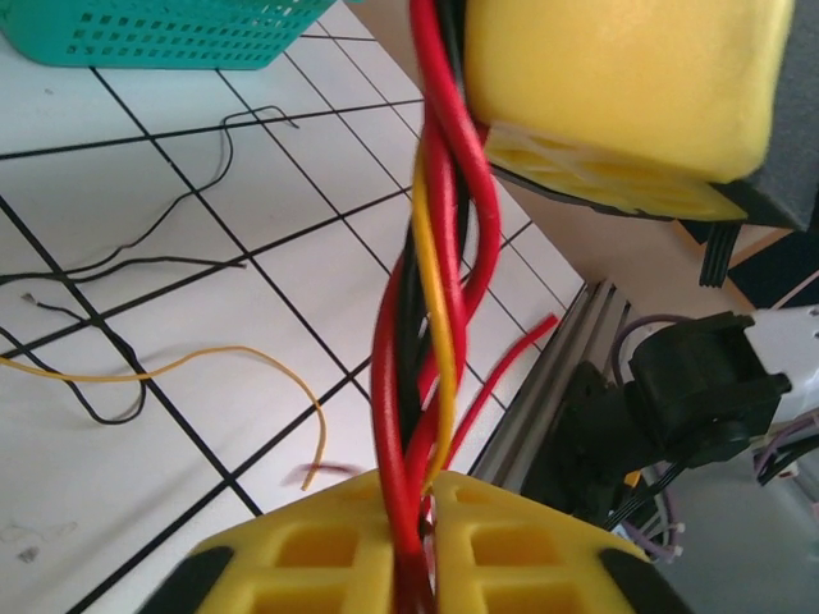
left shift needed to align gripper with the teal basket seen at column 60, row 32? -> Yep
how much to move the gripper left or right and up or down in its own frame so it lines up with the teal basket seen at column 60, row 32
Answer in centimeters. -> Left by 19.7 centimeters / up by 8.7 centimeters
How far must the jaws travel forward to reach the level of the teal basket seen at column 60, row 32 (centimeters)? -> ~25.1 centimeters
